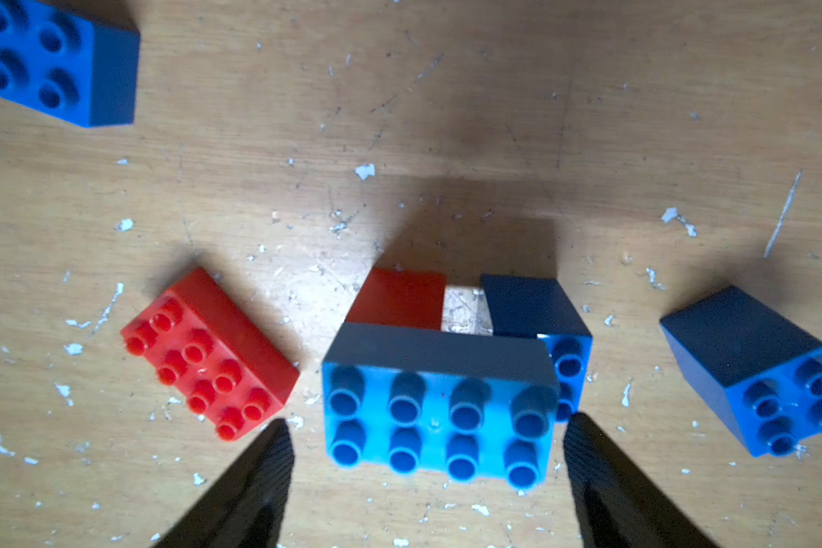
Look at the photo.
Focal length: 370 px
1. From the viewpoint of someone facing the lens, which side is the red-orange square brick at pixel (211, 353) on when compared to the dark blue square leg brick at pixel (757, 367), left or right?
right
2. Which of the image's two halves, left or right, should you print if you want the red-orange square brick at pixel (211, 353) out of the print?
right
